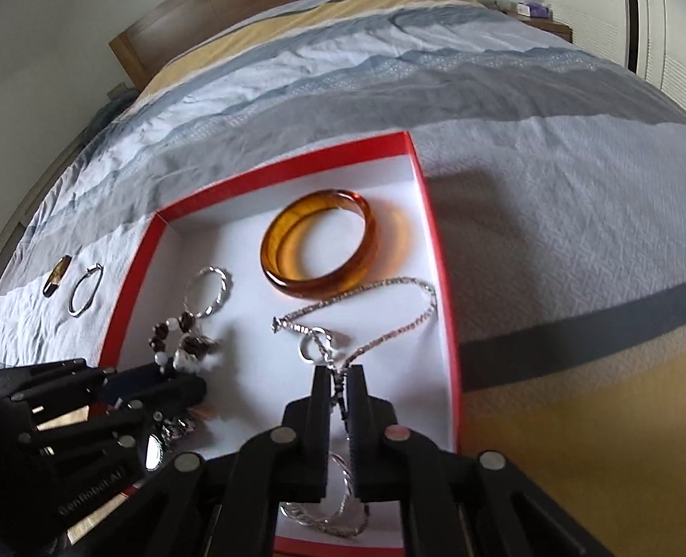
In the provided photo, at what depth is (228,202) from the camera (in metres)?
0.214

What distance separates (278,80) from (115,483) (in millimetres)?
560

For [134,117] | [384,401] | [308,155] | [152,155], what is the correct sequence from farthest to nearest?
[134,117], [152,155], [308,155], [384,401]

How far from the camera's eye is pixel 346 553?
73mm

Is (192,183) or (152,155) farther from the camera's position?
(152,155)

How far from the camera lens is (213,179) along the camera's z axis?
27.9 cm

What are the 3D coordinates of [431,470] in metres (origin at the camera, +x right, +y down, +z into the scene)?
(0.021, 0.045, 0.061)

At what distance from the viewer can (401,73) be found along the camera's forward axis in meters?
0.320

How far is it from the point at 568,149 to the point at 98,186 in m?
0.781

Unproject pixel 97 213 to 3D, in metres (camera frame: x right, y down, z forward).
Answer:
(-0.403, -0.113, 0.384)

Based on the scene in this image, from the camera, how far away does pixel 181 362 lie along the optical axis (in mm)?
152

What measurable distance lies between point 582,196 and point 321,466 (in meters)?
0.204

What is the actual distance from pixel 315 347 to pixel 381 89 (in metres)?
0.291

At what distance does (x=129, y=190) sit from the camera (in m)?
0.363

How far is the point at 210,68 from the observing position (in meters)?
0.877

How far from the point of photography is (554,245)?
0.454ft

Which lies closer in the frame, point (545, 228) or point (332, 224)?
point (545, 228)

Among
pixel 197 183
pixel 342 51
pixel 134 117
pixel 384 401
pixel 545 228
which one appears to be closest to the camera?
pixel 384 401

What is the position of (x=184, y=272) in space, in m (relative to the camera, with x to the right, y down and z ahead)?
(-0.122, -0.006, 0.218)

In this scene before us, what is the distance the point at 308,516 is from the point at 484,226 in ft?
0.560

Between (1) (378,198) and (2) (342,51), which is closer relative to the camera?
(1) (378,198)

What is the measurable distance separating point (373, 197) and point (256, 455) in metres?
0.163

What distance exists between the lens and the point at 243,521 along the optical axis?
0.146ft
